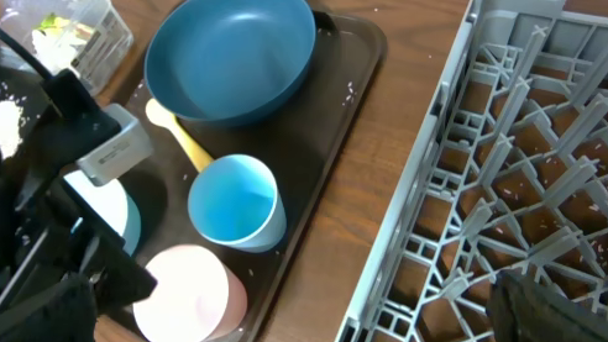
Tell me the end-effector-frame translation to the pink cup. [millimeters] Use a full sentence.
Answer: In the end effector's own frame, reaching the pink cup takes a move of 69 millimetres left, 155 millimetres down and 153 millimetres forward.
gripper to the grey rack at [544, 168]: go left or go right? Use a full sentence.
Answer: To line up with the grey rack, the gripper must shift right.
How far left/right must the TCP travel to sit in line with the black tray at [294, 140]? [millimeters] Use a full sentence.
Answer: Taken left-right from the claw, the black tray is located 9 millimetres right.
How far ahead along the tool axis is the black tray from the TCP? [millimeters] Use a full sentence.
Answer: The gripper's remaining advance to be level with the black tray is 333 millimetres.
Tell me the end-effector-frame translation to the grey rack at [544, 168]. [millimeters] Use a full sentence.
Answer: In the end effector's own frame, reaching the grey rack at [544, 168] takes a move of 229 millimetres right, 81 millimetres down and 249 millimetres forward.
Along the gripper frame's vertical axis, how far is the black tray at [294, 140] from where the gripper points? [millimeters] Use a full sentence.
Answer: The up/down offset of the black tray at [294, 140] from the tool axis, in the gripper frame, is 88 millimetres down.
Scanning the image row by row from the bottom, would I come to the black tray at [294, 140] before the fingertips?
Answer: No.
